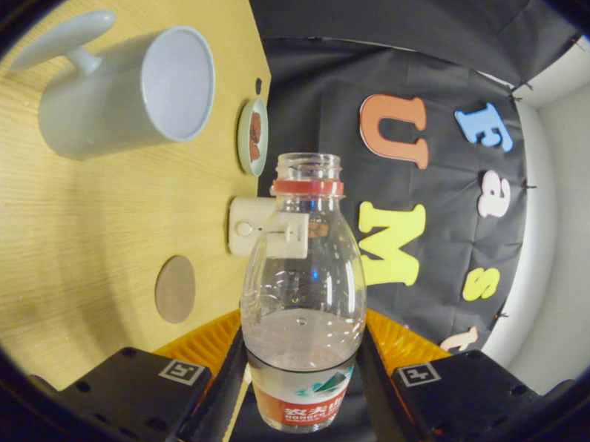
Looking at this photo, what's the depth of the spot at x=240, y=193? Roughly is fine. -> 51 cm
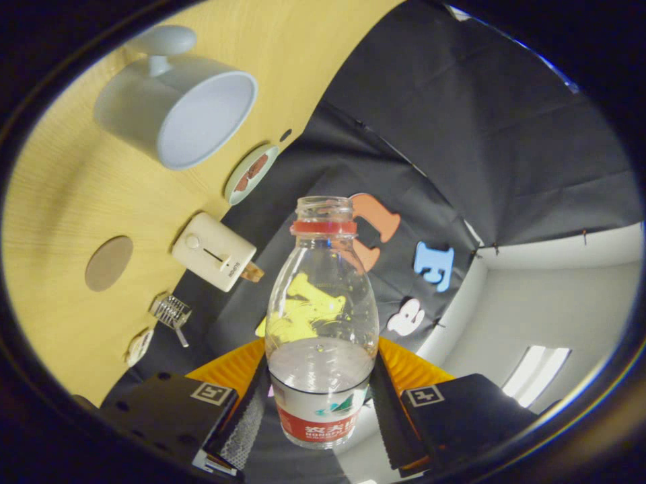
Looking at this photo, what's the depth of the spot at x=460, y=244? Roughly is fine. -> 119 cm
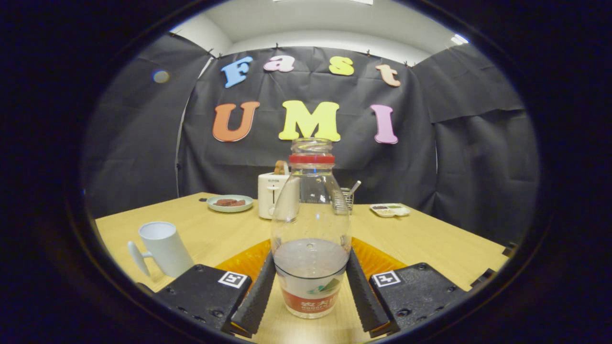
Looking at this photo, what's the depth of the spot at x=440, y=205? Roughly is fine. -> 76 cm
